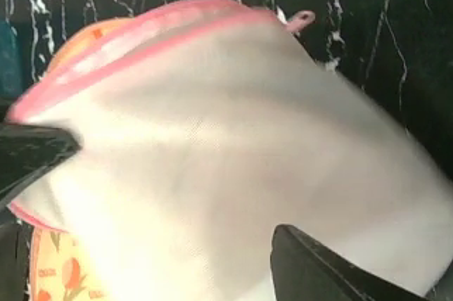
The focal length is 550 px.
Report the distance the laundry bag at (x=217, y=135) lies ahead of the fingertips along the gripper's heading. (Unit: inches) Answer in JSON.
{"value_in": 2.8}
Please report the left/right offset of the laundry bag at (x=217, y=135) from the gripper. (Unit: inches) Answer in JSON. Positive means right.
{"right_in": 1.1}
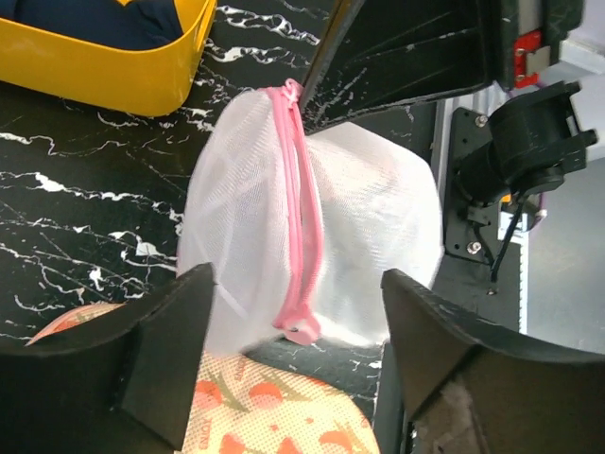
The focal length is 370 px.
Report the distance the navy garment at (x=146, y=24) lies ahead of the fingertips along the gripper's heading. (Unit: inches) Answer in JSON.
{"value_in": 13.5}
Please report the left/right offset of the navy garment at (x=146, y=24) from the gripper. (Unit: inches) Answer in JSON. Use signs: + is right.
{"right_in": -6.8}
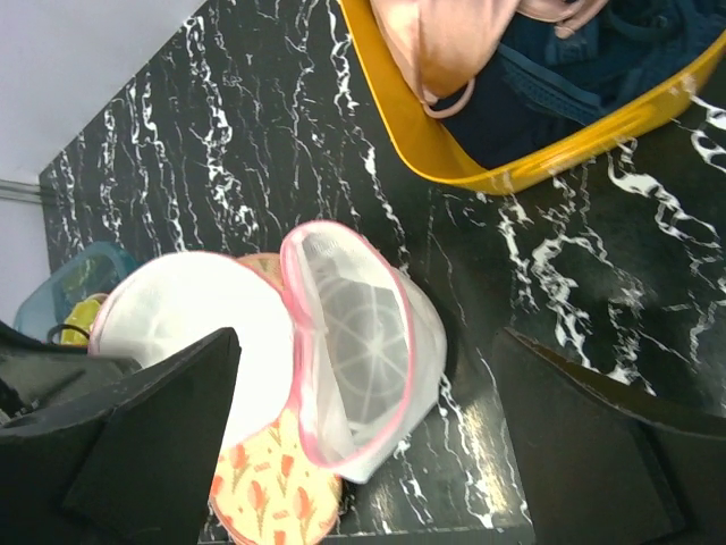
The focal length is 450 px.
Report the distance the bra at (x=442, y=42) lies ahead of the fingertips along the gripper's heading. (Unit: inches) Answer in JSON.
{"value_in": 10.2}
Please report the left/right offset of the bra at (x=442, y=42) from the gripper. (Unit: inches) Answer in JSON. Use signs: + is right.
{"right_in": 2.3}
